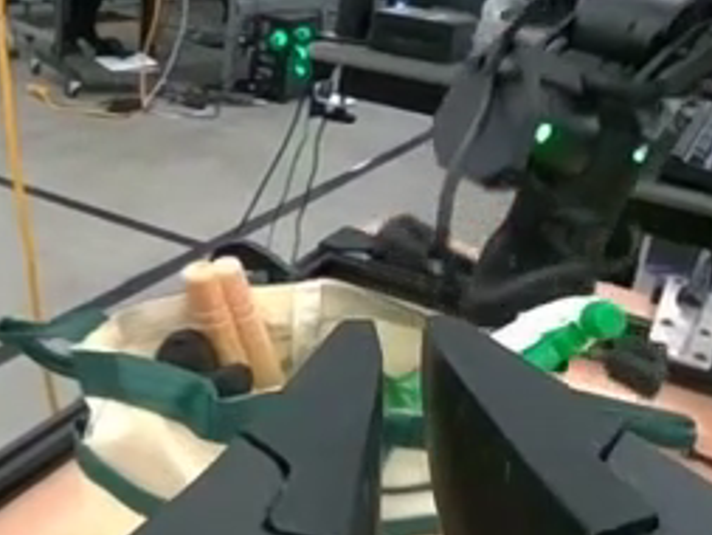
<question>Need depth of the spot at pixel (257, 516) from the camera.</question>
<answer>The camera depth at the spot at pixel (257, 516) is 2.5 inches.</answer>
<question>Tell me: the bag near (136, 404) or the spot at pixel (437, 66), which is nearer the camera?</question>
<answer>Weighing the bag near (136, 404) against the spot at pixel (437, 66) for camera distance, the nearer is the bag near (136, 404).</answer>
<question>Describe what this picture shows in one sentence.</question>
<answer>A dark gripper points toward an open cream bag with green trim holding some items, with a black robot arm and cluttered equipment on a grey floor behind it.</answer>
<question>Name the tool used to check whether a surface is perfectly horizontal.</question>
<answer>A spirit level</answer>
<question>Given the spot at pixel (578, 513) and the spot at pixel (15, 240), return the one farther from the camera.</question>
<answer>Between the spot at pixel (578, 513) and the spot at pixel (15, 240), the object deeper in the scene is the spot at pixel (15, 240).</answer>
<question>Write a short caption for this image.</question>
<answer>Robot gripper over a cloth bag</answer>
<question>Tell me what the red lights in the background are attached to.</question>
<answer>The lights are green, not red; they're on black equipment.</answer>
<question>Along the viewing direction, how far away is the spot at pixel (651, 83)?</question>
<answer>The picture puts the spot at pixel (651, 83) at a depth of 18.5 inches.</answer>
